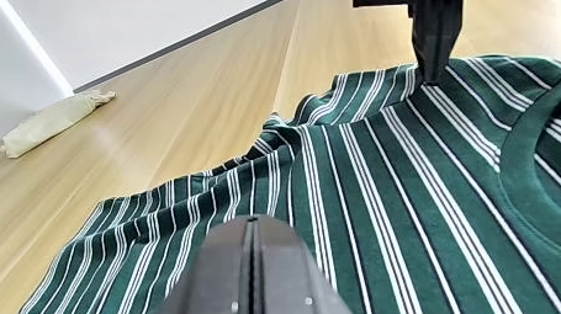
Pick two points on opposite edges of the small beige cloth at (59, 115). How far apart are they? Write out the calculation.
Real size: about 20.3 cm
Endpoints: (2, 149), (101, 91)
Size in pixels = sqrt((101 - 2)^2 + (149 - 91)^2) = 115 px
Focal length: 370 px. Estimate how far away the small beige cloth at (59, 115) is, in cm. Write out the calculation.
Depth = focal length * real size / size in pixels = 370 * 20.3 / 115 = 65.3 cm
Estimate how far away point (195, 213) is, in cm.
30.4
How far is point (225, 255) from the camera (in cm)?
7.6
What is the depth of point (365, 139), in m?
0.284
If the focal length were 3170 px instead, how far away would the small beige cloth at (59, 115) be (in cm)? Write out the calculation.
Depth = focal length * real size / size in pixels = 3170 * 20.3 / 115 = 559.6 cm
